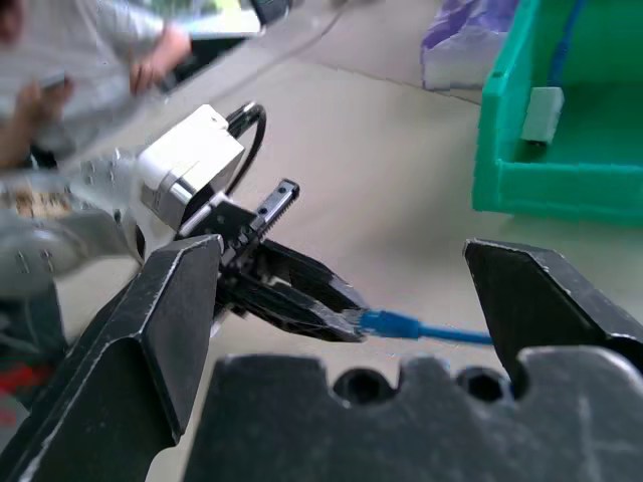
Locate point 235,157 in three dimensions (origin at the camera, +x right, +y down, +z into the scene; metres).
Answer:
(-0.034, -0.036, 0.170)

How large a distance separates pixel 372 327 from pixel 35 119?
2.897 feet

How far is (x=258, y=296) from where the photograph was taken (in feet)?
0.601

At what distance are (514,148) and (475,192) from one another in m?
0.056

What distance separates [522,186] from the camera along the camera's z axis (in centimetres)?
21.8

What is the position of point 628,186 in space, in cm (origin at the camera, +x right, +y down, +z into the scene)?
(15.2, -2.7, 19.1)

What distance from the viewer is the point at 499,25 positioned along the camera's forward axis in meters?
0.311

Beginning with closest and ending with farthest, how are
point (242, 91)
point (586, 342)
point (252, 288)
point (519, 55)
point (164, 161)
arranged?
1. point (586, 342)
2. point (164, 161)
3. point (252, 288)
4. point (519, 55)
5. point (242, 91)

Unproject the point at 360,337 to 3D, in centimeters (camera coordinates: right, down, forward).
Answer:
(1.9, 4.2, 17.2)

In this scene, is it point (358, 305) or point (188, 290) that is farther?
point (358, 305)

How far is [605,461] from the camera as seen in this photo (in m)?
0.038

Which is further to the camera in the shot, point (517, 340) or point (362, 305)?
point (362, 305)

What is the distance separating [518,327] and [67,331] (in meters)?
0.363

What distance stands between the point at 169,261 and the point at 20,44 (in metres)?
1.071

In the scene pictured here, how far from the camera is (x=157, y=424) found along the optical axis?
0.217ft

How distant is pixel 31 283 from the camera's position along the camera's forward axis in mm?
236

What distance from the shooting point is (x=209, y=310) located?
90mm

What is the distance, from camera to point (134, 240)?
228 mm

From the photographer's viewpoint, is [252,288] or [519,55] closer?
[252,288]

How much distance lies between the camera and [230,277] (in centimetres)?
18.9

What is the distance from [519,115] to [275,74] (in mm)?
395

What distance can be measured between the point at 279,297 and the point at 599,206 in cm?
17.2

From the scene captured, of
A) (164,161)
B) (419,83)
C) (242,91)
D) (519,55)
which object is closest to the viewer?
(164,161)
